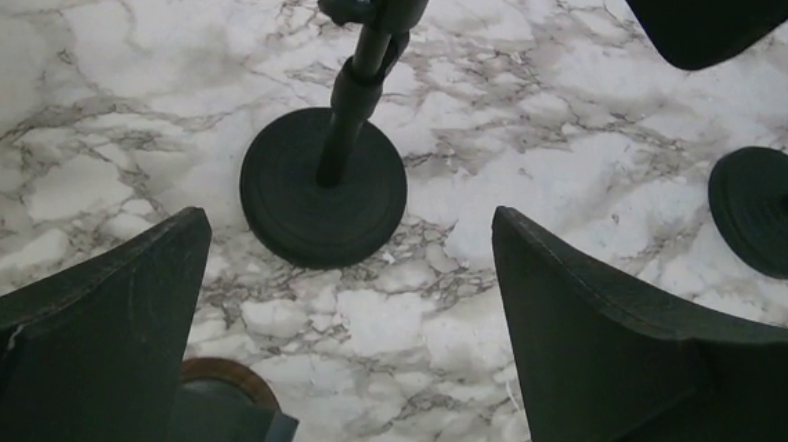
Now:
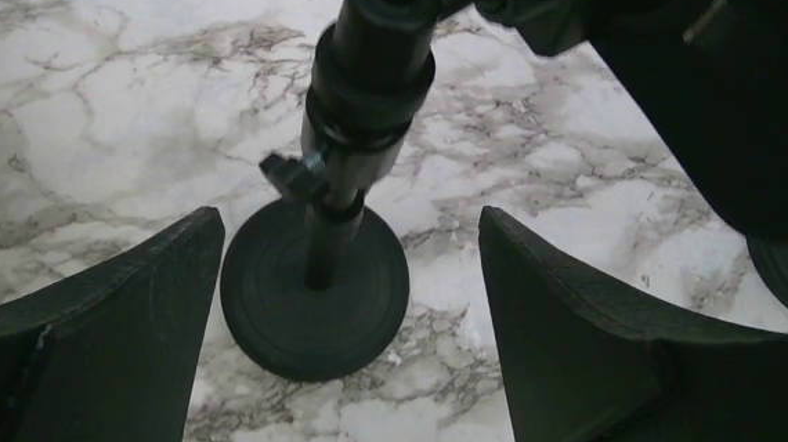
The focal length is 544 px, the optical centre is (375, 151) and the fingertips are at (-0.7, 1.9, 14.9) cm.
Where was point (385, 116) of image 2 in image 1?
out of view
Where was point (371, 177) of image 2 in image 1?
[402, 23]
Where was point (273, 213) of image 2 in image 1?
[290, 121]
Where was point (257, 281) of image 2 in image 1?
[274, 174]
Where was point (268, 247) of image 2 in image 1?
[286, 148]
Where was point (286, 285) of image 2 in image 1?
[300, 180]
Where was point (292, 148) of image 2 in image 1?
[311, 70]
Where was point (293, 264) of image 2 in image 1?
[308, 163]
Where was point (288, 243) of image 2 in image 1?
[304, 146]
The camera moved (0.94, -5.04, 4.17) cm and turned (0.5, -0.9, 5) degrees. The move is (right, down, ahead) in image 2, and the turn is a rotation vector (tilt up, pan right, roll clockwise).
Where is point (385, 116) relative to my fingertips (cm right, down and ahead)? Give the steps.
Same point in image 1: out of view, so can't triangulate
Estimated depth ≈ 11.8 cm
Right of the camera = (x − centre x) × depth ÷ focal length = (385 − 375) × 11.8 ÷ 544 = 0.2 cm
Down from the camera = (y − centre y) × depth ÷ focal length = (116 − 151) × 11.8 ÷ 544 = -0.8 cm
Offset = (right, down, depth) − fingertips = (0.2, -0.8, 11.8) − (-0.7, 1.9, 14.9) = (0.9, -2.7, -3.1) cm
Between the fingers? no
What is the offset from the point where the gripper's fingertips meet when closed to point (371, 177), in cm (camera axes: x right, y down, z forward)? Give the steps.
Same point in image 1: (402, 23)
Lens distortion: small
Without the rotation = (402, 23) rotated by (-0.5, 0.9, -5) degrees = (399, 26)
Parallax in y = 26 − 177 = -151 px
Pixels from centre = 26 − 151 = -125 px
Depth = (focal length × move down − pixels from centre × move ahead) ÷ parallax = (544 × (-5.04) − (-125) × 4.17) ÷ (-151) = (-2741.76 − (-521.25)) ÷ (-151) = -2220.51 ÷ (-151) = 14.7 cm
Right of the camera = (x − centre x) × depth ÷ focal length = (371 − 375) × 14.7 ÷ 544 = -0.1 cm
Down from the camera = (y − centre y) × depth ÷ focal length = (177 − 151) × 14.7 ÷ 544 = 0.7 cm
Offset = (right, down, depth) − fingertips = (-0.1, 0.7, 14.7) − (-0.7, 1.9, 14.9) = (0.6, -1.2, -0.2) cm
Between the fingers? maybe
